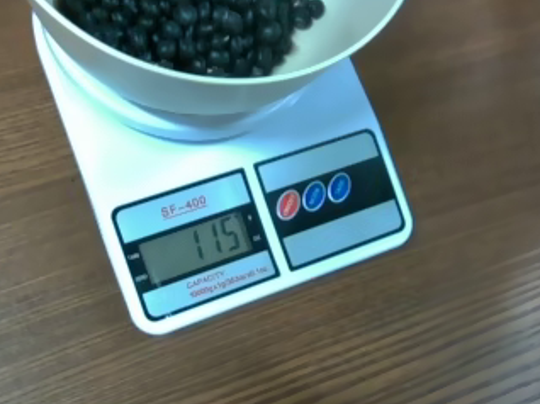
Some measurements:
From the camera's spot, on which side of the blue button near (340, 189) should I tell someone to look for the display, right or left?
Left
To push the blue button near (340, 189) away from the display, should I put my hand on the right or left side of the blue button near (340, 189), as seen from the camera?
Left
